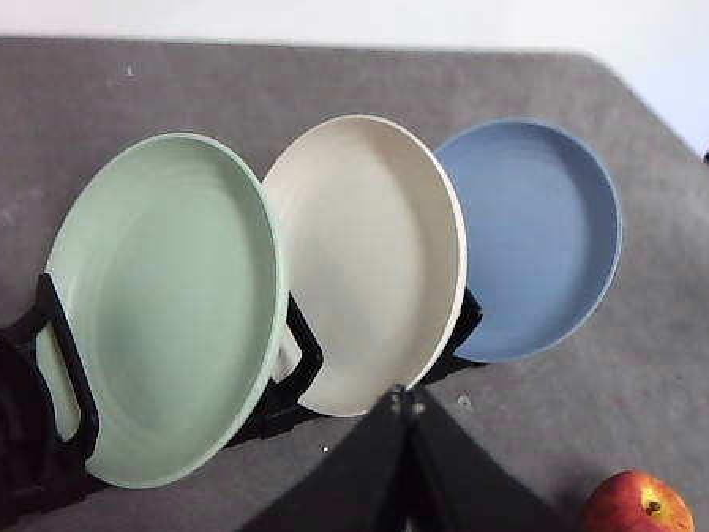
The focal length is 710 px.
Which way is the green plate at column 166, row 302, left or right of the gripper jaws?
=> I'd say left.
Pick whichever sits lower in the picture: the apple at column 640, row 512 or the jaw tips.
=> In the picture, the apple at column 640, row 512 appears lower than the jaw tips.
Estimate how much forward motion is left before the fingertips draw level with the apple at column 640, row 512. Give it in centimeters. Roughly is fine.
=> 27 cm.
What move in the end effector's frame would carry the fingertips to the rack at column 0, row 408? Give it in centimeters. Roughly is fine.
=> Using the gripper's own axes, the move from the fingertips to the rack at column 0, row 408 is 23 cm to the left, 15 cm down and 25 cm forward.
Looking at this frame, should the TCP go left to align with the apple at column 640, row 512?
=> No
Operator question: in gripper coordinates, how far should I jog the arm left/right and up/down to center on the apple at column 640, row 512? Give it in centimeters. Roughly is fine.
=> To center the apple at column 640, row 512 on the tool axis, the gripper moves 15 cm to the right and 25 cm down.
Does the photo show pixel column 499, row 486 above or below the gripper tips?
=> Pixel column 499, row 486 appears below the gripper tips in the photo.
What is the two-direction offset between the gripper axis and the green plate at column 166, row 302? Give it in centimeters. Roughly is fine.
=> Move the gripper 14 cm to the left and 9 cm down.
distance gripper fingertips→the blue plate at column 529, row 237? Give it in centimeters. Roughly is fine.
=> I'd put it at 44 cm.
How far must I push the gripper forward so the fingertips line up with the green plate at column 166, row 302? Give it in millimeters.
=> Roughly 267 mm ahead of the tips.
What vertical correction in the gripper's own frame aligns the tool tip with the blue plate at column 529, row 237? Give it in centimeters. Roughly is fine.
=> The up/down move of the end effector in its own frame that lines it up with the blue plate at column 529, row 237 is 10 cm down.
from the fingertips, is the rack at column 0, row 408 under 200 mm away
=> No
